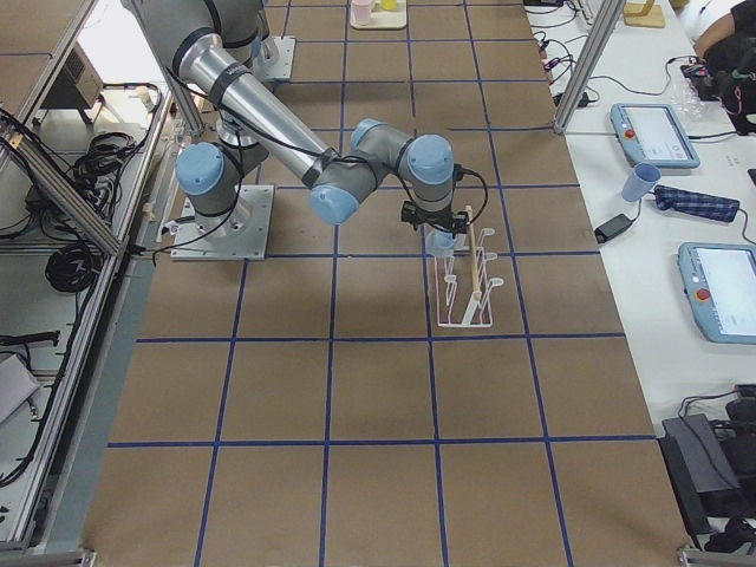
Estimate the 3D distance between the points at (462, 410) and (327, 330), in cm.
36.8
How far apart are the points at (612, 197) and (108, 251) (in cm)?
203.3
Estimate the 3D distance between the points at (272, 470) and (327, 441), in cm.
12.8
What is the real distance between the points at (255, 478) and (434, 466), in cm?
37.4
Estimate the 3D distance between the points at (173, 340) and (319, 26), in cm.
133.3
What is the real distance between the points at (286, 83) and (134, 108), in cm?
146.1
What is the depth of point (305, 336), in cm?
106.6
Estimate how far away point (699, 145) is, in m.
1.473
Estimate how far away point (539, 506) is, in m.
0.881
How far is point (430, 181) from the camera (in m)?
0.748
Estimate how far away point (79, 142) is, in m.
2.295
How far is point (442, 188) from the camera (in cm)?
77.9
